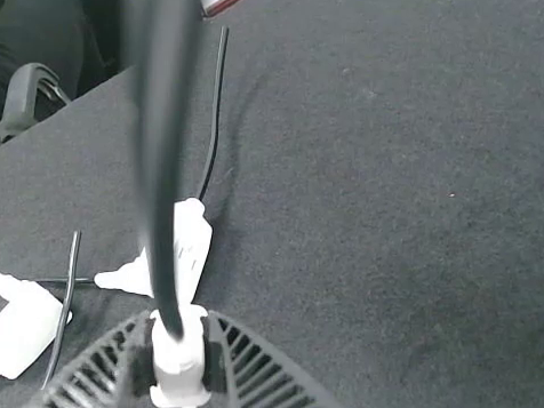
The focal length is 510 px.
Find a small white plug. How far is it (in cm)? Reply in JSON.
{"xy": [178, 361], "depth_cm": 11.9}
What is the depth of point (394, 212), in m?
0.24
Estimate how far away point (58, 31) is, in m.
0.75
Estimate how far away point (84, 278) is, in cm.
29.6
